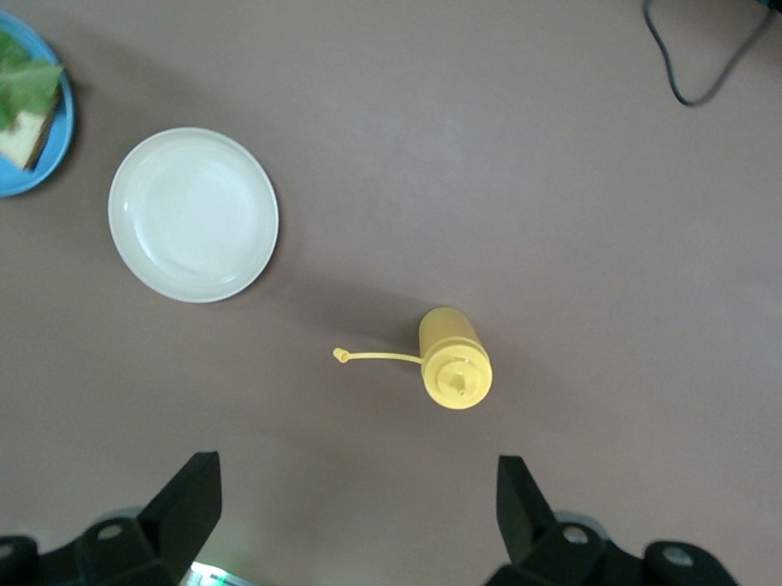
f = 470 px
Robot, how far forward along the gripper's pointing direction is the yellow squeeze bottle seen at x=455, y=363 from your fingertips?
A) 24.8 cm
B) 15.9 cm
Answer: A)
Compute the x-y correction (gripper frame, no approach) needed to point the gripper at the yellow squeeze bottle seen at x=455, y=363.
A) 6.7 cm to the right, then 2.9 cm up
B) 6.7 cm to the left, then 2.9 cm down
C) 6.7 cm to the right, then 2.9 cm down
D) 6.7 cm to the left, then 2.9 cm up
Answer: C)
